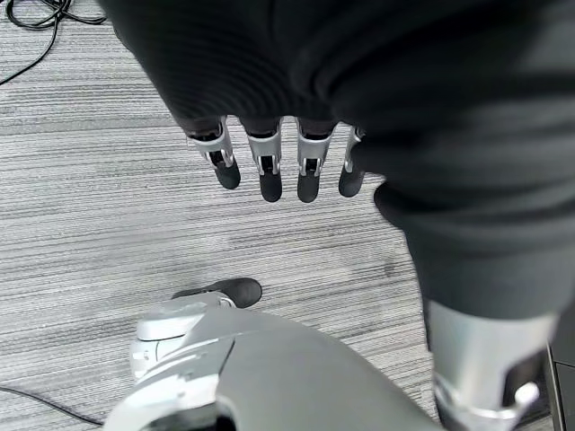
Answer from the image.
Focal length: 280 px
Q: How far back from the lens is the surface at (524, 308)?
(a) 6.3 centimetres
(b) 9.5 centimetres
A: (a) 6.3 centimetres
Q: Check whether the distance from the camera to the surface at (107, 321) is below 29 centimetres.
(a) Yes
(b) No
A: (b) No
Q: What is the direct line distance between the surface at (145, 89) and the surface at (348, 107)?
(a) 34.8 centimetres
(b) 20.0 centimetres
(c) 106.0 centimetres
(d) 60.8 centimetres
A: (d) 60.8 centimetres
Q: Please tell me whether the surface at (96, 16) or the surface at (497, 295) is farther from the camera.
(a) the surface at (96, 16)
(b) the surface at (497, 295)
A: (a) the surface at (96, 16)
